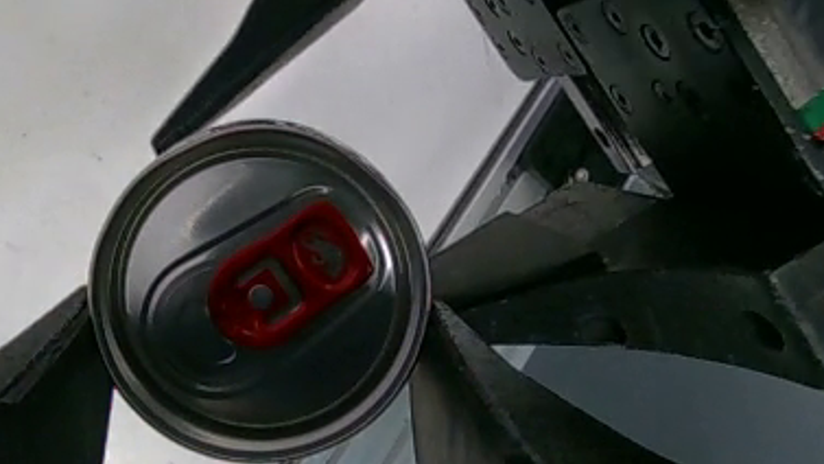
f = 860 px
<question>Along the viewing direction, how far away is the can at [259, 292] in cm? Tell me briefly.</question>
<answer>From the lens, the can at [259, 292] is about 12.8 centimeters away.</answer>
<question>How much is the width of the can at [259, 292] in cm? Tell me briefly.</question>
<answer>Measured across, the can at [259, 292] comes to 5.0 centimeters.</answer>
